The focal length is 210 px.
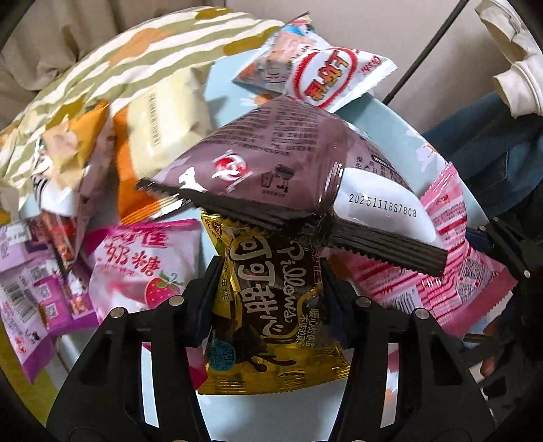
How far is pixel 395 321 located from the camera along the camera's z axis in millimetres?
63

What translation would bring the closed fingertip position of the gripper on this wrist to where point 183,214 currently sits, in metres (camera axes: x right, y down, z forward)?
(-0.064, -0.031, 0.016)

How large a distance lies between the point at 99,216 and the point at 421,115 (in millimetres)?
857

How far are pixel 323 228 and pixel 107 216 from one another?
16.7 centimetres

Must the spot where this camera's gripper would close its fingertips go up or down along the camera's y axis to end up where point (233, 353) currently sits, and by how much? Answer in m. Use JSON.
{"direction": "down", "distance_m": 0.028}

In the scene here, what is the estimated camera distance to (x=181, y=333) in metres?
0.060

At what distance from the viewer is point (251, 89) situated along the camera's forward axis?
0.193 metres

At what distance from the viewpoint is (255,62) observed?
153 mm

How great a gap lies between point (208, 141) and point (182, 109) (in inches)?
2.65

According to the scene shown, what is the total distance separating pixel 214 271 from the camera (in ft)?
0.298

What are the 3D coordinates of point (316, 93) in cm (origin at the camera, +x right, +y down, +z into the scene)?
(3.5, -8.8, 14.0)

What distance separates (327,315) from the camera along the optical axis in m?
0.084

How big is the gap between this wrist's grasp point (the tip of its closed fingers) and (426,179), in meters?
0.144

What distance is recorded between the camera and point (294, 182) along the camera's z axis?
2.59 inches

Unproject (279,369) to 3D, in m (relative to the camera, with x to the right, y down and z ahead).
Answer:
(0.004, 0.072, 0.074)

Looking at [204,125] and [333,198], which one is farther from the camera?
[204,125]

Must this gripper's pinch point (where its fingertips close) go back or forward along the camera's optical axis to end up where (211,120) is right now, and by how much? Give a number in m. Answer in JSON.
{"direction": "forward", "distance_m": 0.049}

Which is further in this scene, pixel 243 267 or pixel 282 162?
pixel 243 267

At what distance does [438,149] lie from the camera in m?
0.304

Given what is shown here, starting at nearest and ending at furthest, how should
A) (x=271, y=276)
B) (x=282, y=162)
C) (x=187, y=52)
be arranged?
(x=282, y=162) → (x=271, y=276) → (x=187, y=52)

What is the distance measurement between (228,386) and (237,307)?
0.041 meters

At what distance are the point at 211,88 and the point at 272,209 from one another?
0.195 m

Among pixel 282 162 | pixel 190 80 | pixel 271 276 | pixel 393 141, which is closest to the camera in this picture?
pixel 282 162

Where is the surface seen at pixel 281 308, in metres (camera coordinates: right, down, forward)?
(0.005, 0.043, 0.084)

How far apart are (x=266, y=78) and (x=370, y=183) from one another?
0.143 metres

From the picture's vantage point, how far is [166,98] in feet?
0.370
